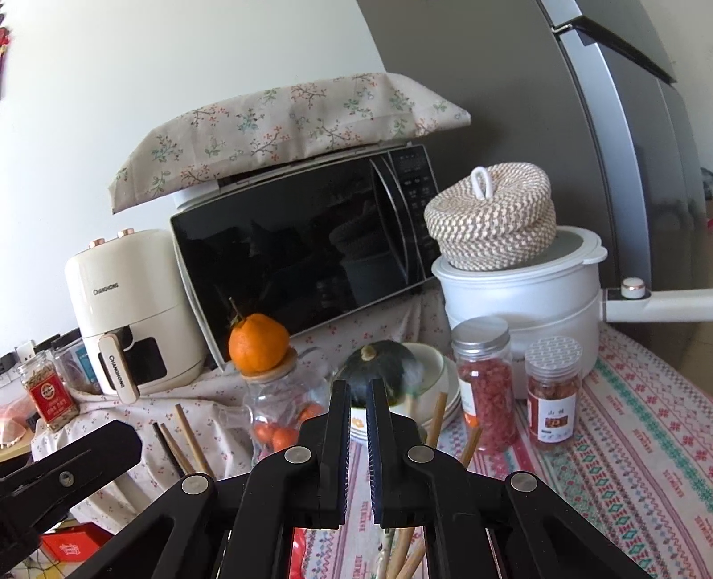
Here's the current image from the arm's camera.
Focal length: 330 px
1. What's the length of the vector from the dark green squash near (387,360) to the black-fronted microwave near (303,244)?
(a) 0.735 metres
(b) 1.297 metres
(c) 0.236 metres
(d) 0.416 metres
c
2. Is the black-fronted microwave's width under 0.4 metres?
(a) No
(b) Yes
b
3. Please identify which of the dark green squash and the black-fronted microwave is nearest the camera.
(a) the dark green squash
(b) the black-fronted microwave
a
